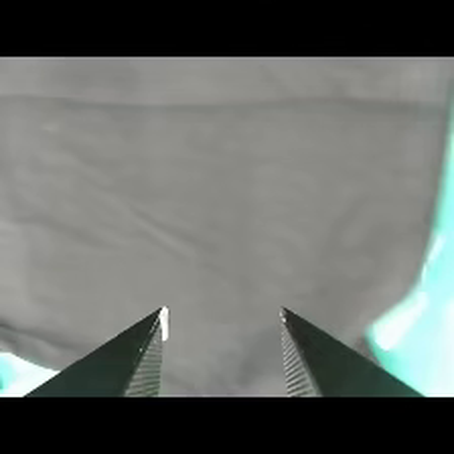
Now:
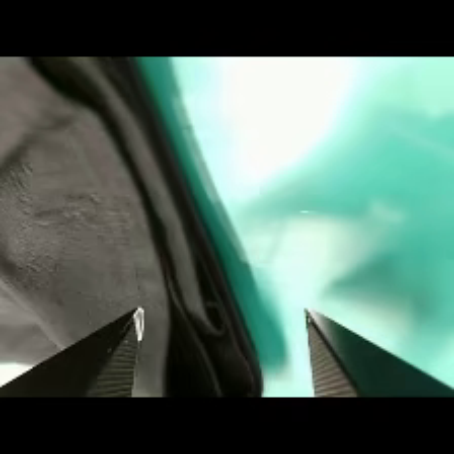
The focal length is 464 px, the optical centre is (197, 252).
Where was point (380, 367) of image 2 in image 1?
on the gripper
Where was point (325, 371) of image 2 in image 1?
on the gripper
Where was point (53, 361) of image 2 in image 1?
on the gripper
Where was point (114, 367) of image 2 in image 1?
on the gripper
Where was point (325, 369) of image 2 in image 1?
on the gripper
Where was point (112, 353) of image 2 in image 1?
on the gripper
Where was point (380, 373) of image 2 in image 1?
on the gripper
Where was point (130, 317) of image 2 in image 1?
on the gripper
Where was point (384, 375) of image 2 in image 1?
on the gripper
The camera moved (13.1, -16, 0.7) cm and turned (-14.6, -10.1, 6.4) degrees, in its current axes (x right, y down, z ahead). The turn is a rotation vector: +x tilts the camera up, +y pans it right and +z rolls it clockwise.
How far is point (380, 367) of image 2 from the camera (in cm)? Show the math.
In image 1: it moves with the camera, so can't triangulate
Estimated depth ~ 12.2 cm
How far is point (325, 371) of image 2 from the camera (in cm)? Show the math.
In image 1: it moves with the camera, so can't triangulate
Estimated depth ~ 15.4 cm
